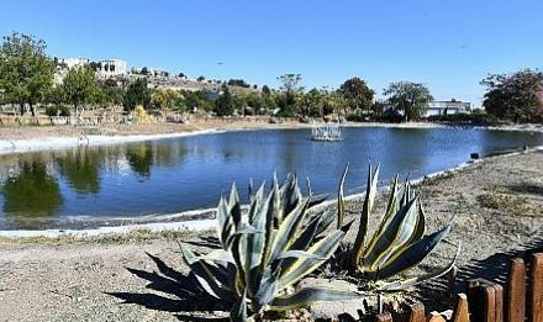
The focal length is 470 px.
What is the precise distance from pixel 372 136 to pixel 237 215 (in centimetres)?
4760

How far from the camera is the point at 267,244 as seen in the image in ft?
12.7

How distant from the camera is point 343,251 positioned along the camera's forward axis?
197 inches

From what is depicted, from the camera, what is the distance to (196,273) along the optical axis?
13.5 ft

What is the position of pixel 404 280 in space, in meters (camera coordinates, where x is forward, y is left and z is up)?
(4.63, -1.28, -1.16)

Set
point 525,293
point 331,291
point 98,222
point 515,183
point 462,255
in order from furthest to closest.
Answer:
point 515,183 → point 98,222 → point 462,255 → point 331,291 → point 525,293

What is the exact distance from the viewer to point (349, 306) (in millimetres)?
4116

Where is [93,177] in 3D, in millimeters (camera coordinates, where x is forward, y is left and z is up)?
(18643, 7295, -657)

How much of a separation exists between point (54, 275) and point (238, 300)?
2665 millimetres

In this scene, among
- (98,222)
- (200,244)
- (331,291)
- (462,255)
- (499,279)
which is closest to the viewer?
(331,291)

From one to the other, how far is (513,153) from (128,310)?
83.0 ft

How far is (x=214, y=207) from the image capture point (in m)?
12.6

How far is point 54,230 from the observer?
9.37 m

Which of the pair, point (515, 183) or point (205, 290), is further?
point (515, 183)

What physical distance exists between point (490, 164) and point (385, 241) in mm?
16756

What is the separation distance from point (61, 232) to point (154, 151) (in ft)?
74.2

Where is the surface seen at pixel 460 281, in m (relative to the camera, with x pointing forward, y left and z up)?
(4.85, -1.91, -1.22)

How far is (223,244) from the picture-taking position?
12.8ft

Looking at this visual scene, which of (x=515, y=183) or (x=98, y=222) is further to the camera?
(x=515, y=183)

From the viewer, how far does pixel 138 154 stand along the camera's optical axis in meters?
28.3

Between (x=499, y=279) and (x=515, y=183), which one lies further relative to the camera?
(x=515, y=183)

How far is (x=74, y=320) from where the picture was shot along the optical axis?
13.0ft

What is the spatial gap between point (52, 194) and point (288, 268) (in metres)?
12.9
